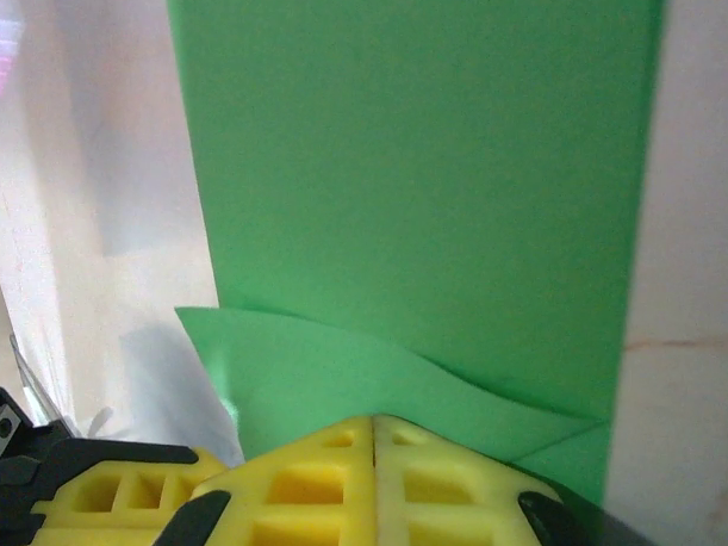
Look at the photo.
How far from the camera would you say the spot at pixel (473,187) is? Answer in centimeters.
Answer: 7cm.
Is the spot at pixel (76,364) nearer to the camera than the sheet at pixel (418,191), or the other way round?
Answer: The sheet at pixel (418,191).
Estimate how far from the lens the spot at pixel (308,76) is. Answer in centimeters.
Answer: 8cm.
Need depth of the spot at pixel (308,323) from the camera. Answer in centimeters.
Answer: 10cm.
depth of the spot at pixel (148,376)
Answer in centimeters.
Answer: 20cm.
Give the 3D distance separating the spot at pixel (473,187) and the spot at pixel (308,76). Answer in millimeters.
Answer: 39mm.
